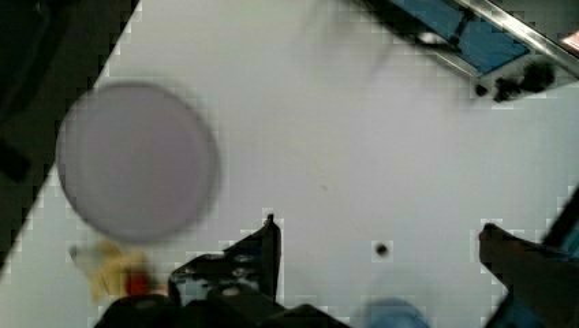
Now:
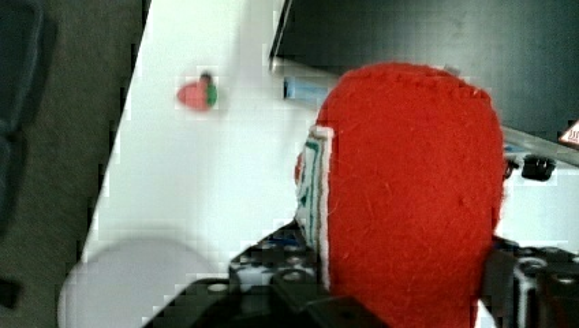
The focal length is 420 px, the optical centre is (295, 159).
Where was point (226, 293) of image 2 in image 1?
on the gripper
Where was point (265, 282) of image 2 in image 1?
on the gripper
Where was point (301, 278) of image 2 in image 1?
on the gripper
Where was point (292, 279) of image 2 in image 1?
on the gripper
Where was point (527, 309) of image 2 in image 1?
on the gripper
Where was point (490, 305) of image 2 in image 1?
on the gripper
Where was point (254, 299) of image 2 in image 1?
on the gripper
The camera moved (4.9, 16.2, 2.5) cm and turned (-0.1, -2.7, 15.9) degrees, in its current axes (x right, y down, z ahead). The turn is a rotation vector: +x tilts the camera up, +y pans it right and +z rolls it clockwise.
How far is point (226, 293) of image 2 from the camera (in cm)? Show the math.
Same point in image 1: it moves with the camera, so can't triangulate
Estimated depth ≈ 9.9 cm
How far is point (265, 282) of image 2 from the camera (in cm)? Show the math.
Same point in image 1: it moves with the camera, so can't triangulate
Estimated depth ≈ 10.8 cm
